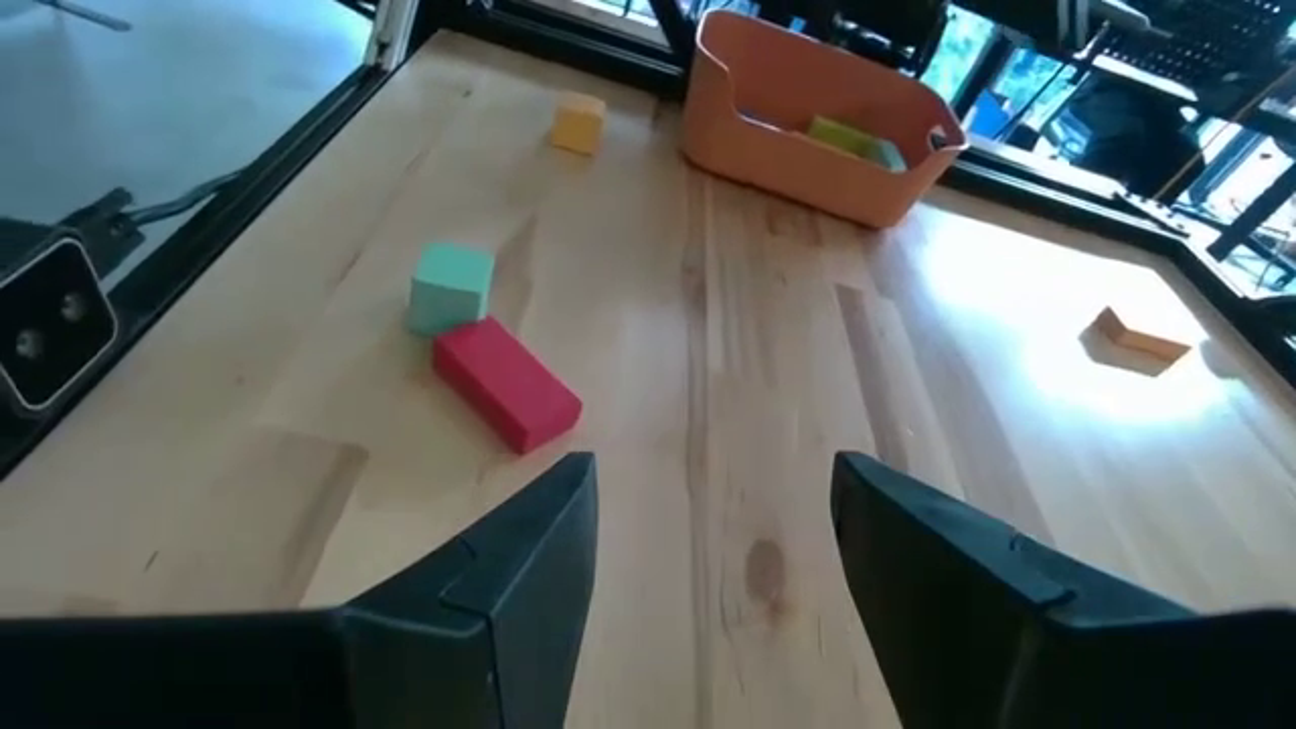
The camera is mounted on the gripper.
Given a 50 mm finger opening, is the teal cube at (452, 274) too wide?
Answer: No.
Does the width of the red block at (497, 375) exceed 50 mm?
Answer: No.
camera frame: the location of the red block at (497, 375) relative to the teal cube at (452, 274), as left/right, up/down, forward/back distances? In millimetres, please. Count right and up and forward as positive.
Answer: (+21, -42, -10)
